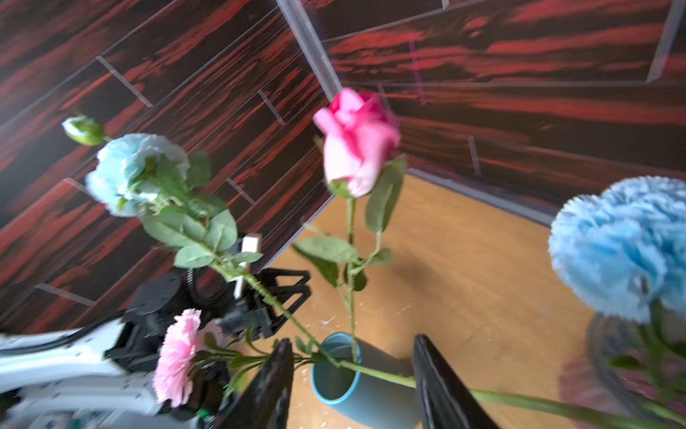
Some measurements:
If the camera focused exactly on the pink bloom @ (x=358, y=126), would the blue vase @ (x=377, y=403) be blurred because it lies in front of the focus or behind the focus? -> behind the focus
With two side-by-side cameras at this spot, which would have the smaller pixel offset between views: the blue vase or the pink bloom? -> the blue vase
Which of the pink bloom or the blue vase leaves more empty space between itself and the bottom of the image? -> the pink bloom
